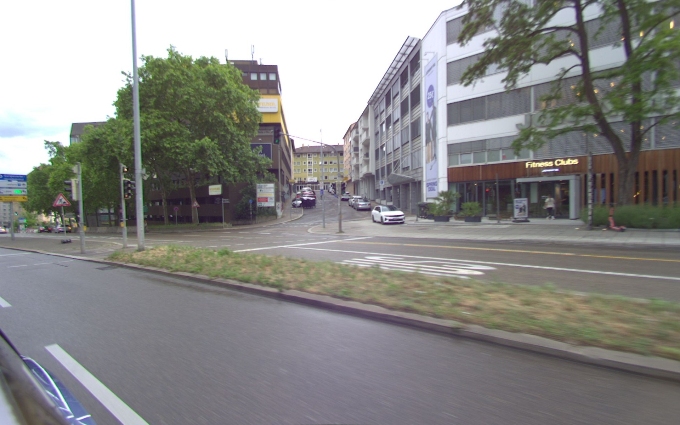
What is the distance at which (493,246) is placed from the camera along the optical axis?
13.9 m

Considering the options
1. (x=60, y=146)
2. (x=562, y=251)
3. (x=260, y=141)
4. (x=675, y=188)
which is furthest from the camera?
(x=60, y=146)

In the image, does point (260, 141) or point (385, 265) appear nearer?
point (385, 265)

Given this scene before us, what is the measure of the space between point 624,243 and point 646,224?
4219 mm

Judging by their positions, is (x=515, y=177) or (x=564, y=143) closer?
(x=564, y=143)

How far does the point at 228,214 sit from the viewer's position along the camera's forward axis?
1776 inches

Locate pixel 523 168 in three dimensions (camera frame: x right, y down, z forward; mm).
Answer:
(13685, -3007, 25661)

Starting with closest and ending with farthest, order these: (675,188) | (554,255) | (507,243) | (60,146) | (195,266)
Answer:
1. (195,266)
2. (554,255)
3. (507,243)
4. (675,188)
5. (60,146)

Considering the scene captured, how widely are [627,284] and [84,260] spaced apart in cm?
1552

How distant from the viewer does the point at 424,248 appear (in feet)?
44.2

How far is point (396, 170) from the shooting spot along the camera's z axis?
45.3 m

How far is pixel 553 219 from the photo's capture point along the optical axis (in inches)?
891

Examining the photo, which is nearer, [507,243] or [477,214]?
[507,243]

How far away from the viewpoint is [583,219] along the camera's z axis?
18795 millimetres

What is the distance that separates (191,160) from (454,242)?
2564 centimetres

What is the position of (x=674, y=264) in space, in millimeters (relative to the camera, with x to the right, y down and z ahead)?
(8326, 1259, 8645)

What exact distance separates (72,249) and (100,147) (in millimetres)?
23789

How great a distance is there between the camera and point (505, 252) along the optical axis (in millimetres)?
11485

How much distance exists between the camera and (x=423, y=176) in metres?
34.9

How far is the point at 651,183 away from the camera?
20947mm

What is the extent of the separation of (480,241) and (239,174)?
1122 inches

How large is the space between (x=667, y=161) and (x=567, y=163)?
4.94 metres

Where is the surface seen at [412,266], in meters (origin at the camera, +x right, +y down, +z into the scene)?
(2.01, 1.39, 9.18)
